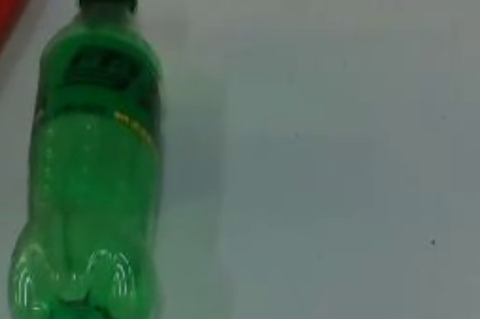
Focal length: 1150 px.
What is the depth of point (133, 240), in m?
0.48
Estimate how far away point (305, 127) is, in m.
0.58
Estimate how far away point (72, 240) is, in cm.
46.7
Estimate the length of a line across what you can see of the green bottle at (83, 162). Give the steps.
Physical span ≈ 5.7 cm
Opposite edges: (31, 161), (159, 165)
Apparent span = √((159 - 31)² + (165 - 161)²) = 128 px
